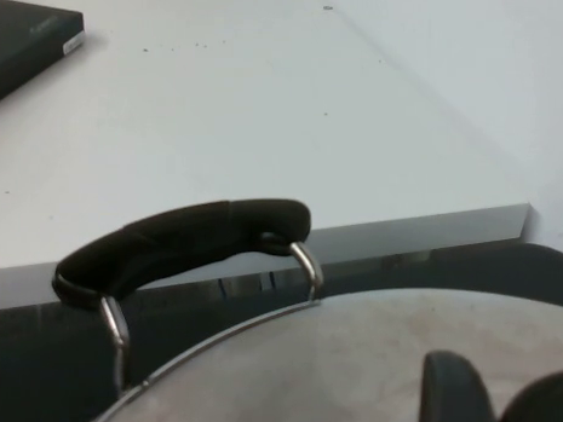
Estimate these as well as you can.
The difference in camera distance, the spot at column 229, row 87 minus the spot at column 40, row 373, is 33.4 cm.
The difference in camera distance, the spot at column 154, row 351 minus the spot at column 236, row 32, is -44.0 cm.
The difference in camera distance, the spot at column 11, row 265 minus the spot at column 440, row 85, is -20.9 cm.
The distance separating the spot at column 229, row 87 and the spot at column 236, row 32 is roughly 14.8 cm.
